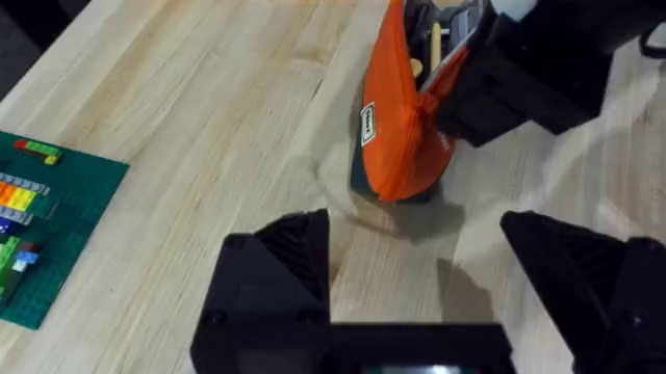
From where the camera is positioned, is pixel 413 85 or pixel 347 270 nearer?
pixel 413 85

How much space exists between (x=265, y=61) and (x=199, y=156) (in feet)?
0.444

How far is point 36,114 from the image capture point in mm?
403

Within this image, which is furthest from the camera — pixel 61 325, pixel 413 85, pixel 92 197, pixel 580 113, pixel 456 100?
pixel 92 197

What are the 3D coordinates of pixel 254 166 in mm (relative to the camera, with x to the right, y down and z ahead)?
(-75, -24, 375)

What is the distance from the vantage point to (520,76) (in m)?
0.184

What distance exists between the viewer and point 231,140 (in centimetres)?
38.7

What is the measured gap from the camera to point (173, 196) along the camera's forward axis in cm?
36.2

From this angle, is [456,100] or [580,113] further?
[456,100]

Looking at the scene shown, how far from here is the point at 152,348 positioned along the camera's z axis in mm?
307

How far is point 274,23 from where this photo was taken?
0.453 meters

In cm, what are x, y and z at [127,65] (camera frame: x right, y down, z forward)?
(-22.9, -14.2, 42.9)

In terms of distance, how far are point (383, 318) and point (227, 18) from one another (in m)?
0.385

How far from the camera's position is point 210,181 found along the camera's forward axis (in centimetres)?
36.8

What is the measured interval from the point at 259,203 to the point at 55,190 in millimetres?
196

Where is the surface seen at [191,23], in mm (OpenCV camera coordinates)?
(-166, -201, 455)

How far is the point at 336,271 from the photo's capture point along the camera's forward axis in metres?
0.332

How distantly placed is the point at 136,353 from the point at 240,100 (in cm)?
25.8

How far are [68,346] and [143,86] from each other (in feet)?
0.868

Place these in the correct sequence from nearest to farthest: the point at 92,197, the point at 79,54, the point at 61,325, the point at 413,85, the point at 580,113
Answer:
1. the point at 580,113
2. the point at 413,85
3. the point at 61,325
4. the point at 92,197
5. the point at 79,54

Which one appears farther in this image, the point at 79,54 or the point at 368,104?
the point at 79,54

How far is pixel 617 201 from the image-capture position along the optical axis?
35.7cm

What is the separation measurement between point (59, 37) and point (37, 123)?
0.121 meters
